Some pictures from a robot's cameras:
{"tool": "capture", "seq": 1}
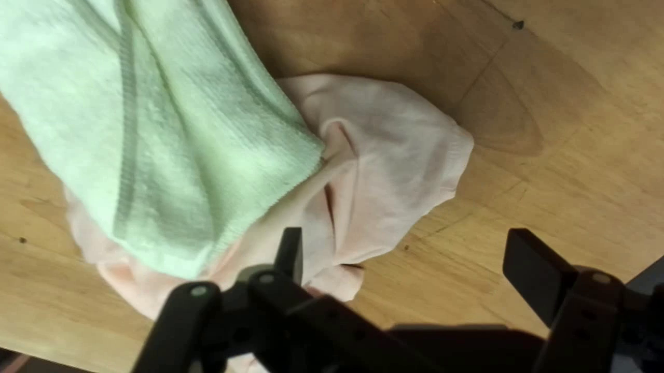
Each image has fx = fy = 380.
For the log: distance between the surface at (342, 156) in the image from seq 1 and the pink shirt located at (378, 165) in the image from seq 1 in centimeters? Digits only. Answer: 2.3
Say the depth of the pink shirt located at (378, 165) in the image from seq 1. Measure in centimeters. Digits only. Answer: 22.4
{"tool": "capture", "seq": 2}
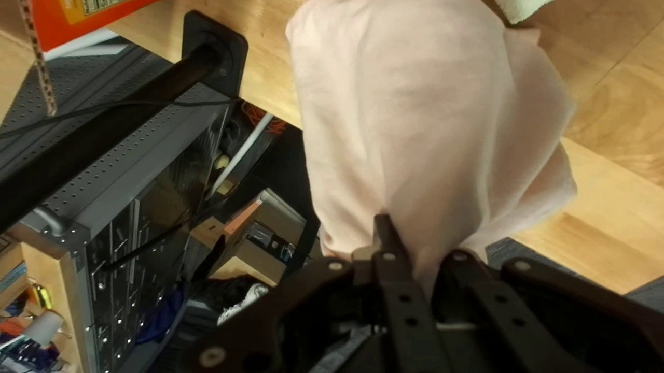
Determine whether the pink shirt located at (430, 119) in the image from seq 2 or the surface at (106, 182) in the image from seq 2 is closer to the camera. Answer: pink shirt located at (430, 119) in the image from seq 2
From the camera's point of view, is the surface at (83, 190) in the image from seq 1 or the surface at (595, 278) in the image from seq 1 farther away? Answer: surface at (83, 190) in the image from seq 1
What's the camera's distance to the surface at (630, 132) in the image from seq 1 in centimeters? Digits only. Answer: 25.3
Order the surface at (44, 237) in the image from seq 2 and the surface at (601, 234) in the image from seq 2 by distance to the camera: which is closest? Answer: surface at (601, 234) in the image from seq 2
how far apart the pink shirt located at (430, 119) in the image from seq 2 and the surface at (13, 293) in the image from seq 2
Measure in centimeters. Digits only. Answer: 122.5
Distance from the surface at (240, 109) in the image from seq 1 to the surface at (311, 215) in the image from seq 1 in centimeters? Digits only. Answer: 7.4
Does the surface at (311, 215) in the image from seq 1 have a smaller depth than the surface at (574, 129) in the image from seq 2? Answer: Yes.
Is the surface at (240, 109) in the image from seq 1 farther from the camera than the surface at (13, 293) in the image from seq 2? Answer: No.
